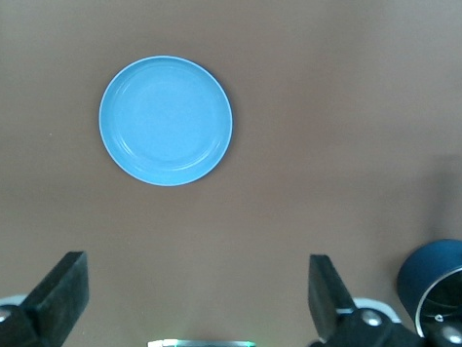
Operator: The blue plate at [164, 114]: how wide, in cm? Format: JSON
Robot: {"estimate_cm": 20.1}
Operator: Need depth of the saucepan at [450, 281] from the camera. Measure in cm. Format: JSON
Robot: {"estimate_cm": 56.7}
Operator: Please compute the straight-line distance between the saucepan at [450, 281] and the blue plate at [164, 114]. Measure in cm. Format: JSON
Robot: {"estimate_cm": 50.5}
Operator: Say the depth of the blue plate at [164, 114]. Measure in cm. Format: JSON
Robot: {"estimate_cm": 58.4}
